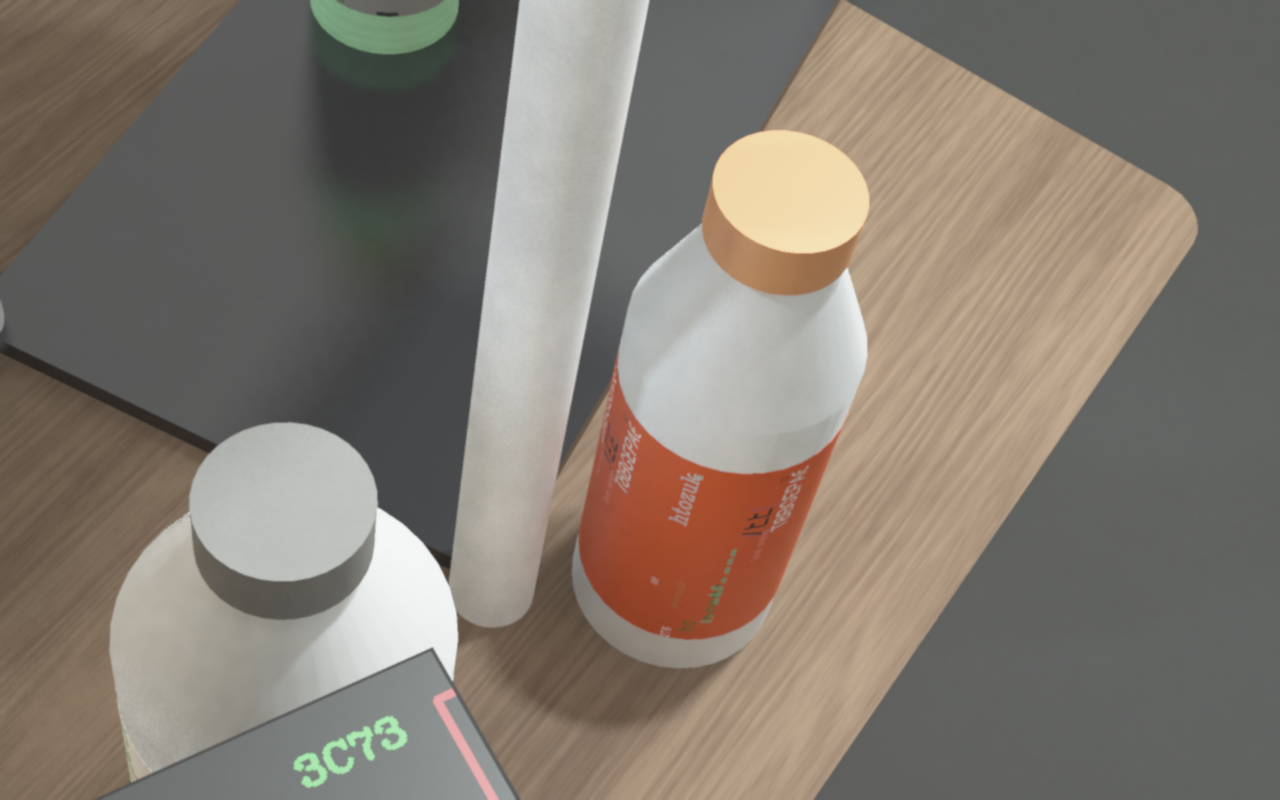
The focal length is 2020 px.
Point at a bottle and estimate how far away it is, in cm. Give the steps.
Location: (725, 406)
Edges: (613, 372), (842, 425)
Span in pixels = √((842 - 613)² + (425 - 372)²) = 235 px
Physical span ≈ 4.9 cm
Depth = focal length × physical span / span in pixels = 2020 × 4.9 / 235 = 42.1 cm
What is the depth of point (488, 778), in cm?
26.1
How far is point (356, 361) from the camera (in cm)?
51.8
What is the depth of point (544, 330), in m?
0.388
